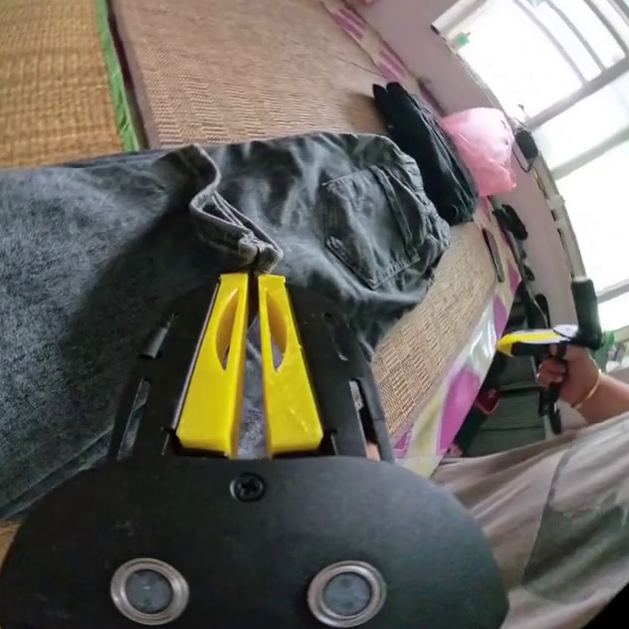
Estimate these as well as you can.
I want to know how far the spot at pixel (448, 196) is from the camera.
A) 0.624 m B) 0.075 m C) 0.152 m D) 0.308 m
A

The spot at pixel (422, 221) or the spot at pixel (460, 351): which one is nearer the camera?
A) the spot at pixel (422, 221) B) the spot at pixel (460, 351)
A

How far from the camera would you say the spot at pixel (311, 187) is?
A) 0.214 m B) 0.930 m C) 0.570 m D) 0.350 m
D

